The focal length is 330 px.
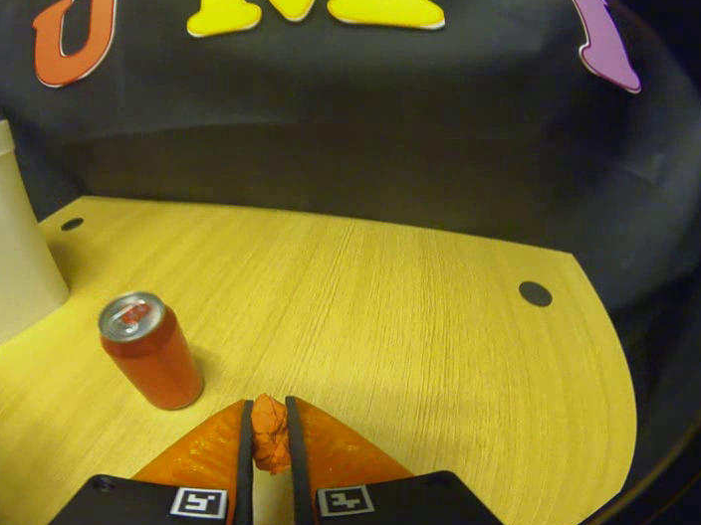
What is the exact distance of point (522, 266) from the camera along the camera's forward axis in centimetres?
47.4

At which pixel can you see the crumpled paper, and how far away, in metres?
(270,434), 0.106 metres

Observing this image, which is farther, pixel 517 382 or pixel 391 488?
pixel 517 382

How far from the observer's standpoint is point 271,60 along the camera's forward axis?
1.134 ft

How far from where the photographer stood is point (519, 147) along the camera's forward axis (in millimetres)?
402

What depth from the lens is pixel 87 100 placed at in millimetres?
361

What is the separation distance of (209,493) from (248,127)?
1.588 feet

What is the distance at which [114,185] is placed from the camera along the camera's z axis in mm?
509

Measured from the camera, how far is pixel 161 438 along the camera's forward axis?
191 millimetres

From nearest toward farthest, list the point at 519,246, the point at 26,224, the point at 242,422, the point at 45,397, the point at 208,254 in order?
the point at 242,422
the point at 45,397
the point at 26,224
the point at 208,254
the point at 519,246

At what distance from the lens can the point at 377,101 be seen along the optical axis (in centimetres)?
38.4

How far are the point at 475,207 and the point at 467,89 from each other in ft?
0.69

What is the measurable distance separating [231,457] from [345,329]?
0.25 metres

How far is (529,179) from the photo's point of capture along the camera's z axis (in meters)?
0.43

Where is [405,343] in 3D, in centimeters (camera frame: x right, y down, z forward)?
(6.1, 9.5, 32.5)

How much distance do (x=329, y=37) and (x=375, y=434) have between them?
504mm

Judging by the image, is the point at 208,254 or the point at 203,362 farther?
the point at 208,254

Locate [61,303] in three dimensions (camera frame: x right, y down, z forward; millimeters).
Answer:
(-363, 61, 280)
